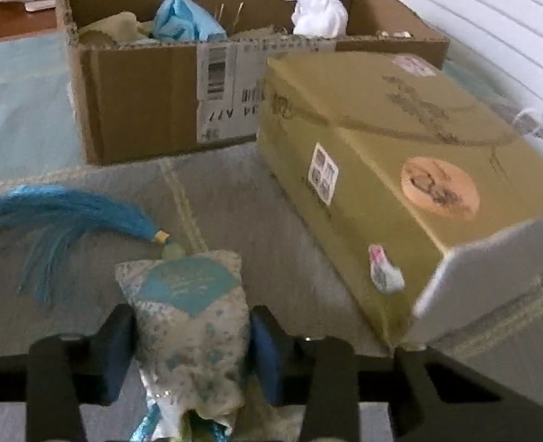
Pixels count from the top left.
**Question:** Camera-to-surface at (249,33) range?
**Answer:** ~33.8 centimetres

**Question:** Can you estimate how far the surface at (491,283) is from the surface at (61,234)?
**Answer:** ~18.0 centimetres

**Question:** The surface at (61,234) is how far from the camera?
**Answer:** ~18.9 centimetres

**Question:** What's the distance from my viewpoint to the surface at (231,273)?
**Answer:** ~14.6 centimetres

